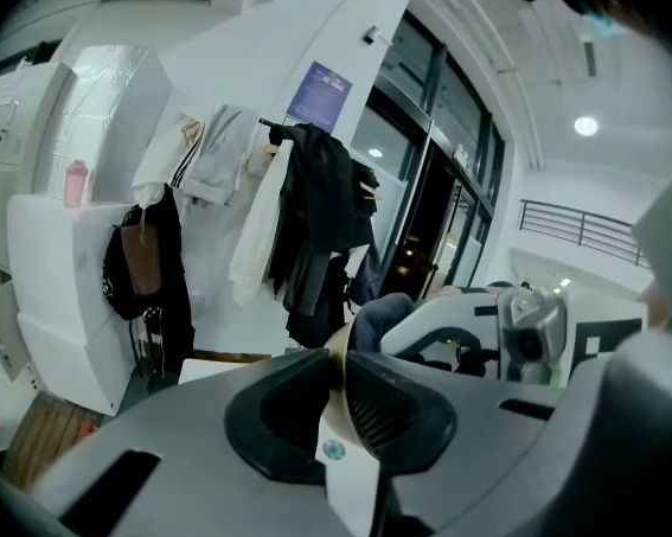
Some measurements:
In this image, the depth of the spot at column 415, row 294 is roughly 231 cm.
From the viewpoint of this photo, the spot at column 466, row 318 is 10 cm away.
Relative to the camera, the spot at column 223, row 279 sits at a depth of 93 cm.
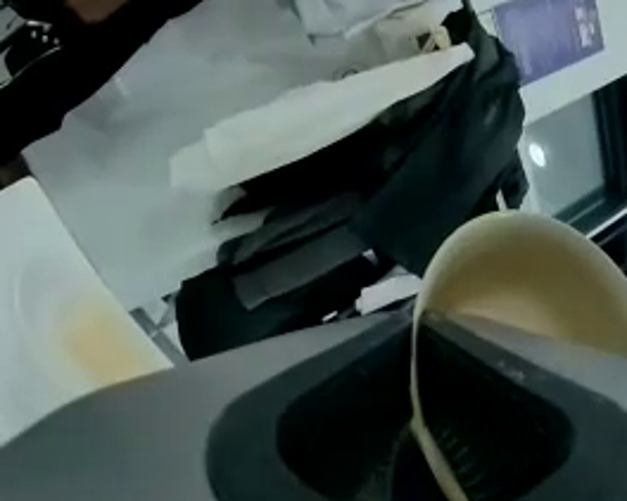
In this image, the depth of the spot at column 302, row 127 is roughly 61 cm.
From the viewpoint of this photo, the spot at column 188, row 354 is 96 cm away.
Relative to the camera, the spot at column 585, row 89 sits at a depth of 97 cm.
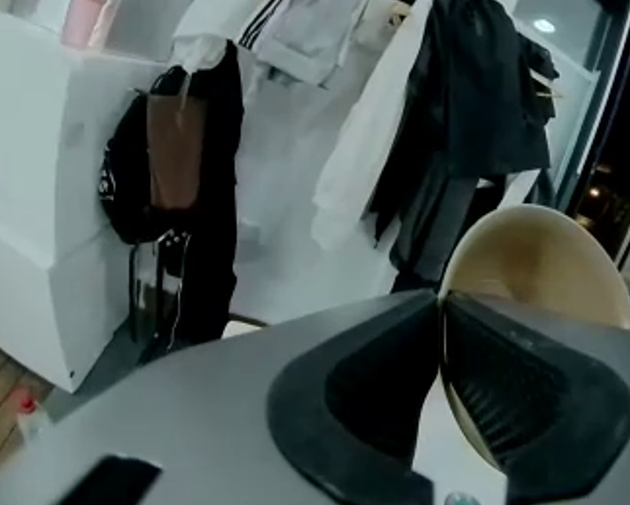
In this image, the depth of the spot at column 562, row 278 is roughly 12 cm.
From the viewpoint of this photo, the spot at column 415, row 71 is 55 cm away.
Relative to the camera, the spot at column 597, row 229 sits at a depth of 146 cm.
